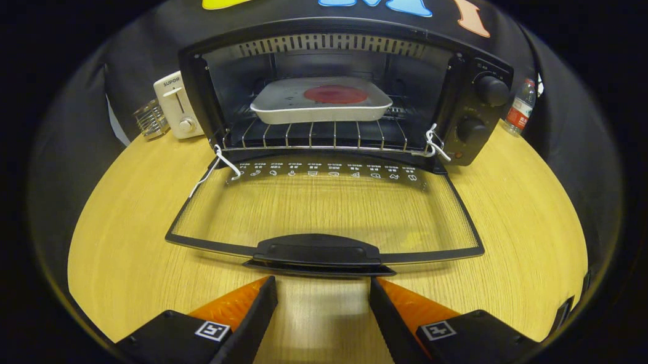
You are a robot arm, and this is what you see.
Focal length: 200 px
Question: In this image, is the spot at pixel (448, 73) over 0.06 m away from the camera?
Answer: yes

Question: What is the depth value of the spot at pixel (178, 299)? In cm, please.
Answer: The depth is 11.2 cm.

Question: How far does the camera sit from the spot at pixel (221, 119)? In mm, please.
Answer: Around 196 mm.

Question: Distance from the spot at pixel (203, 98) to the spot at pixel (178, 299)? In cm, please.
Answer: Estimated: 23.3 cm.

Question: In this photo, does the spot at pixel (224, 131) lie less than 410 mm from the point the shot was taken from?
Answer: yes

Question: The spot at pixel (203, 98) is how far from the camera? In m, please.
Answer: Its depth is about 0.164 m.

